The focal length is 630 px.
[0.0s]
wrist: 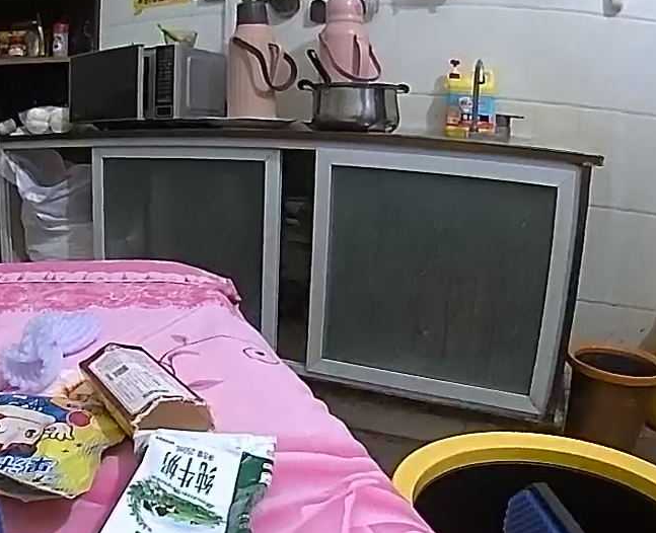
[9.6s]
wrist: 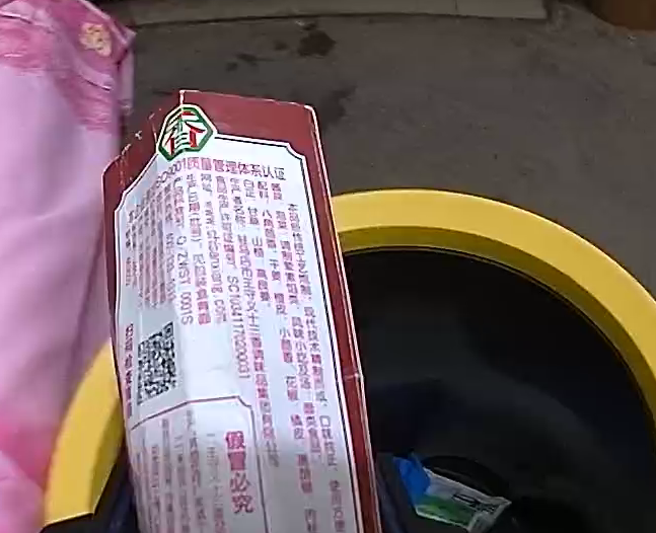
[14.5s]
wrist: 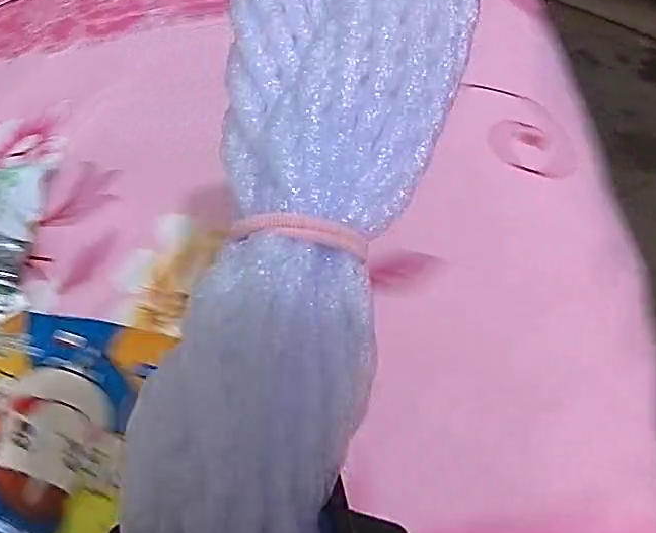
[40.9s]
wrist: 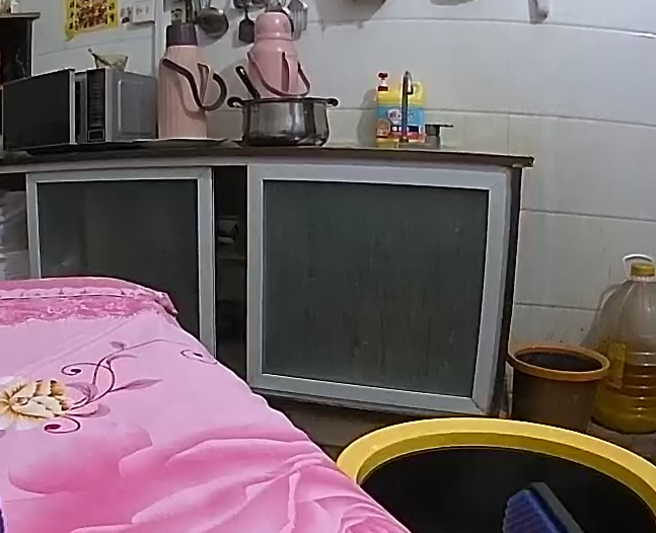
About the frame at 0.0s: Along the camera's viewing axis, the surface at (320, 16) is 6 feet out.
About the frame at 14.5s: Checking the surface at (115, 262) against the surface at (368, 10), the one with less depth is the surface at (368, 10).
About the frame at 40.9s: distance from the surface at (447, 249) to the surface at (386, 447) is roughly 3 feet
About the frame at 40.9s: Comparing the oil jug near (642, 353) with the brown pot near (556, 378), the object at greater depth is the oil jug.
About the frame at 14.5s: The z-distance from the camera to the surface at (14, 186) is 1 foot.
